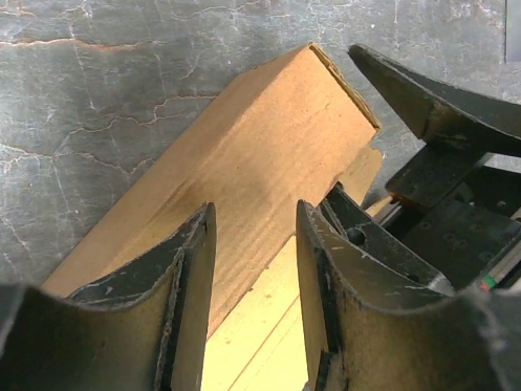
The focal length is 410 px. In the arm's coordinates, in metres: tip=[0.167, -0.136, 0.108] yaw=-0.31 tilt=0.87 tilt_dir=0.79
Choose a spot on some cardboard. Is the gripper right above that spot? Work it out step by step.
Cardboard: pixel (270, 145)
Where the gripper would land: (238, 207)
Error right in the picture ≈ 0.014 m
Error up in the picture ≈ 0.025 m
Picture right, in the arm's axes = (cos(yaw), sin(yaw)) = (cos(-0.31), sin(-0.31)) = (0.952, -0.305)
Picture up, in the arm's axes = (-sin(yaw), cos(yaw)) = (0.305, 0.952)
Move = error right × picture right + error up × picture up = 0.014 × (0.952, -0.305) + 0.025 × (0.305, 0.952) = (0.021, 0.020) m
Goal = tip + move = (0.167, -0.136) + (0.021, 0.020) = (0.188, -0.116) m
Length of the move = √(0.021² + 0.020²) = 0.029 m
Lined up (within 0.02 m)? 0.029 ≥ 0.02, so no
